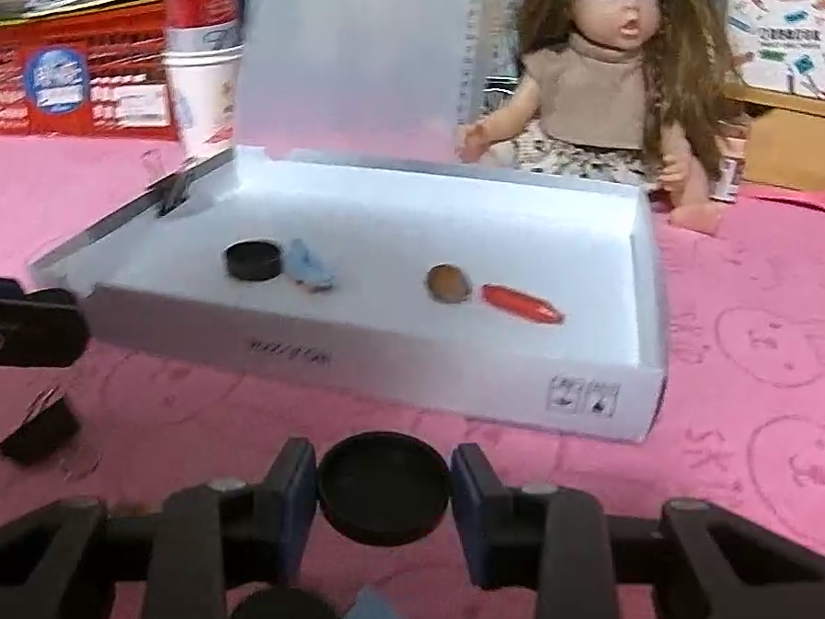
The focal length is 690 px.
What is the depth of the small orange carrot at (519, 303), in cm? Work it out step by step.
Actual span: about 4.7 cm
Opposite edges: (479, 290), (564, 319)
Apparent span = sqrt((564 - 479)^2 + (319 - 290)^2) = 90 px
Depth = focal length * actual span / apparent span = 690 * 4.7 / 90 = 36.0 cm
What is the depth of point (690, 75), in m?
0.460
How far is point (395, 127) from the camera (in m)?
0.554
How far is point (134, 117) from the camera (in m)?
0.674
